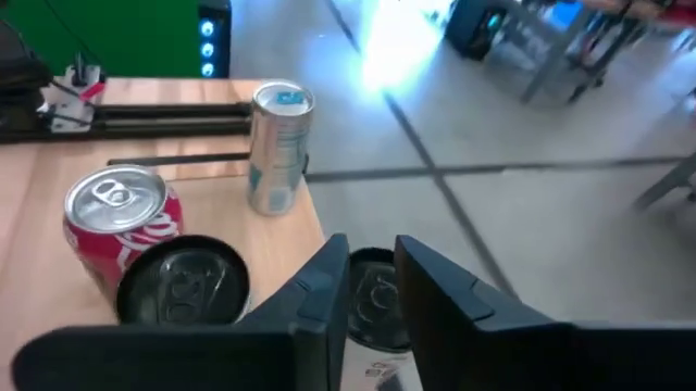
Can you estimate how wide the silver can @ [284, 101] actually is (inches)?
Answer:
1.9 inches
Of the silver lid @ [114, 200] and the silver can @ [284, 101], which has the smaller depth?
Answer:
The silver lid
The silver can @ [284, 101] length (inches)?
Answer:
5.3 inches
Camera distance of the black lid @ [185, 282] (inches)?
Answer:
6.0 inches
